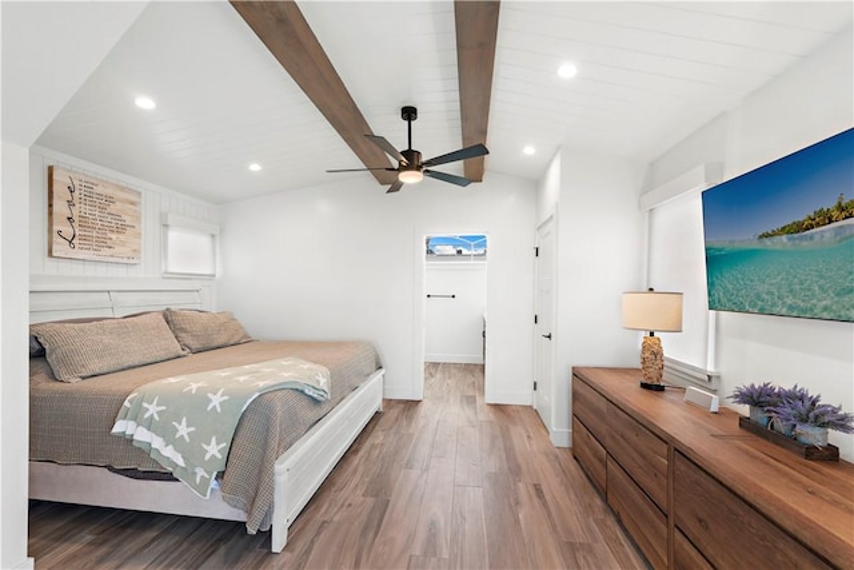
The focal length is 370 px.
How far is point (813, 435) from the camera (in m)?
1.344
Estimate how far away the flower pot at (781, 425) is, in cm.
144.6
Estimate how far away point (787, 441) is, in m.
1.359
